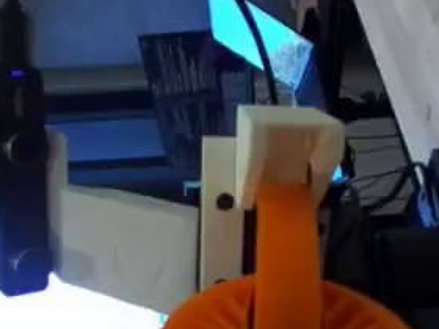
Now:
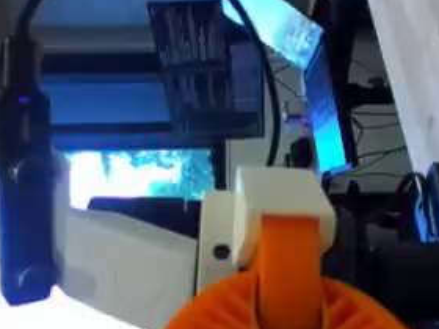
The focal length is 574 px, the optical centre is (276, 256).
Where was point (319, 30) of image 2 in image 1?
[308, 47]
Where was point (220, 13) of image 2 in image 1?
[210, 43]
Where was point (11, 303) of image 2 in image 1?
[8, 294]
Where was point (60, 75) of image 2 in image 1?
[54, 116]
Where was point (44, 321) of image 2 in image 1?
out of view
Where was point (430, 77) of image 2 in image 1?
[425, 67]
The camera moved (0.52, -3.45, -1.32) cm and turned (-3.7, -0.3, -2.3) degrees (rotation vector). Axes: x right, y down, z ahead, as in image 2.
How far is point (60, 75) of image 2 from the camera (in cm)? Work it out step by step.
In image 1: (54, 116)
Lens distortion: small
Corrected for the turn = (54, 116) rotated by (3.7, 0.3, 2.3) degrees = (60, 67)
Parallax in y = 67 - 75 = -8 px, too small to triangulate
Depth by eye ≈ 303.5 cm
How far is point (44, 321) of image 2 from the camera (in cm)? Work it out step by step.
In image 1: out of view, so can't triangulate
Depth by eye ≈ 256.6 cm
